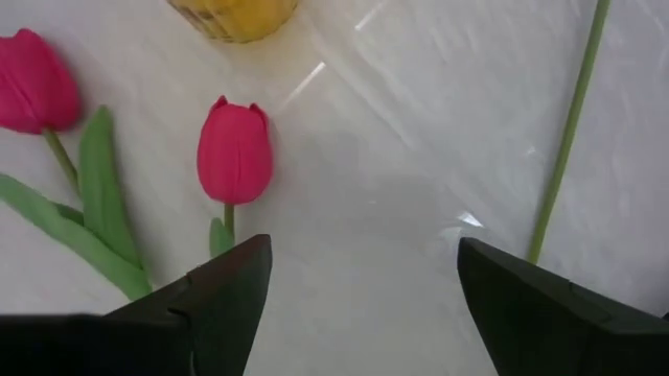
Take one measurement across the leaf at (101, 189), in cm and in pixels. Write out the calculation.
Real size ≈ 6.2 cm
Edges: (88, 122), (114, 251)
Size in pixels = √((114 − 88)² + (251 − 122)²) = 132 px
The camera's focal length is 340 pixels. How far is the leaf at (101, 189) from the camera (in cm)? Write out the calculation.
Depth = focal length × real size ÷ size in pixels = 340 × 6.2 ÷ 132 = 16.0 cm
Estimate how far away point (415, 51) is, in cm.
16.6
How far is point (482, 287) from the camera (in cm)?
9.1
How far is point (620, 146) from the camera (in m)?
0.17
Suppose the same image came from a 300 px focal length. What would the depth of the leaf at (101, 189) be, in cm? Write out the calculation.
Depth = focal length × real size ÷ size in pixels = 300 × 6.2 ÷ 132 = 14.1 cm
